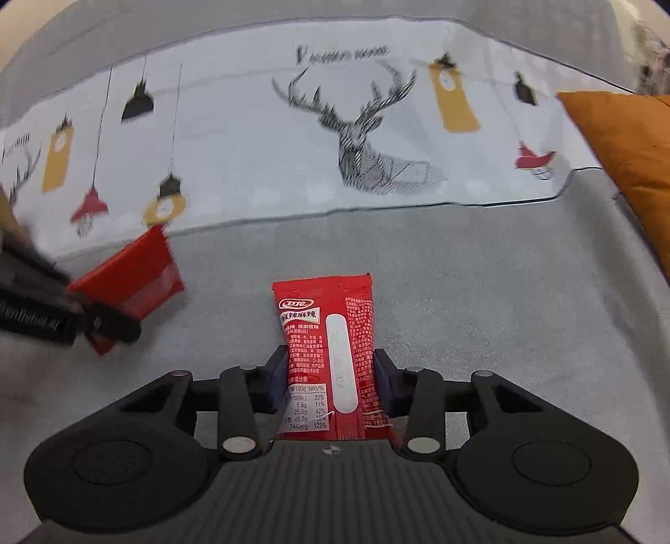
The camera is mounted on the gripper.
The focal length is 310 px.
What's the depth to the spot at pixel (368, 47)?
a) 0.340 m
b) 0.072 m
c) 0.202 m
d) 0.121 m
a) 0.340 m
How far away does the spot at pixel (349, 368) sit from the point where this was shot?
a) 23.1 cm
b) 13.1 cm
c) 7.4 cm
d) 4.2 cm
b) 13.1 cm
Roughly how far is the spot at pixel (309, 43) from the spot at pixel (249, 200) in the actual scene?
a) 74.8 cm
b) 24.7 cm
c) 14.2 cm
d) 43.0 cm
b) 24.7 cm
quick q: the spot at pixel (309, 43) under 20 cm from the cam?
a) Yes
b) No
b) No
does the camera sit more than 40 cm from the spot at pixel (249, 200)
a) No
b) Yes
a) No
